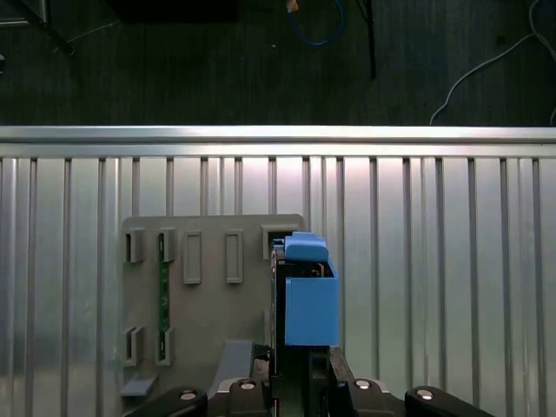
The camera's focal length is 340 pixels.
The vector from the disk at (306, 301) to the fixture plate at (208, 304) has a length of 0.29 meters.
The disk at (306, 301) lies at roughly 0.12 meters from the camera.
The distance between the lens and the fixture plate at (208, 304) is 0.39 meters.
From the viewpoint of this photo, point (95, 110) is 1.22 meters away.
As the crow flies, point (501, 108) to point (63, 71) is 1.61 meters.
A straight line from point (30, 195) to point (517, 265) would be 0.58 meters long.
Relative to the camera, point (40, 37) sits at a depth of 1.23 meters.
